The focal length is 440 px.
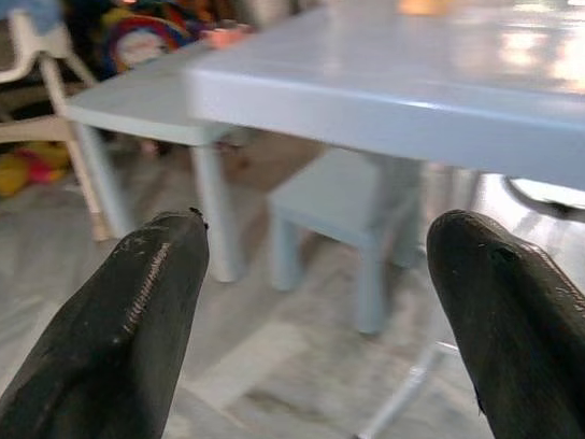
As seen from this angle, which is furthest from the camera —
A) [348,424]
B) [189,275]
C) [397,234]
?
[397,234]

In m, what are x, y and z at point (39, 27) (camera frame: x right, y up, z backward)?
(-0.730, 0.554, -1.250)

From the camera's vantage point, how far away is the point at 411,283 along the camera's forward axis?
1.10 metres

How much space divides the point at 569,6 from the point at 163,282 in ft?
1.50

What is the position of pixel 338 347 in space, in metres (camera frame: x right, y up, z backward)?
(0.101, -0.280, -0.978)

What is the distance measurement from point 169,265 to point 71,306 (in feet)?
0.05

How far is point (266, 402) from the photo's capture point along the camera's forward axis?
35.37 inches

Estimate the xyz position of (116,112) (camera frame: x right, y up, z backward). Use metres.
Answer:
(-0.413, 0.252, -1.026)

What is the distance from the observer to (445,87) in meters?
0.30

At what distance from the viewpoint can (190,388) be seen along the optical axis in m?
0.94

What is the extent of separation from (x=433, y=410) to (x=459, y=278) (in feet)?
2.89

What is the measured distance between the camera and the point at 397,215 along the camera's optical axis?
0.93 metres

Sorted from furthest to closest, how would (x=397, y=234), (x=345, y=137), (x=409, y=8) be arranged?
(x=397, y=234)
(x=409, y=8)
(x=345, y=137)

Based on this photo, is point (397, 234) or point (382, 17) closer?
point (382, 17)

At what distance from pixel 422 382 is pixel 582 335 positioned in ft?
3.04

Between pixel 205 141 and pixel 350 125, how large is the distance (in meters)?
0.68

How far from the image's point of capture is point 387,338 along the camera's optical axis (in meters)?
0.98

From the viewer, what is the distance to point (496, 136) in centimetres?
26.1

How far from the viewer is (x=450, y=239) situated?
95mm

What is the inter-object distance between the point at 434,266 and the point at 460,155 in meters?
0.20

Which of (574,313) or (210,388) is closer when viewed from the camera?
(574,313)

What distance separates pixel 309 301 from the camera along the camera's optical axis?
3.565ft

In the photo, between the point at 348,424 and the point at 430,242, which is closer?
the point at 430,242
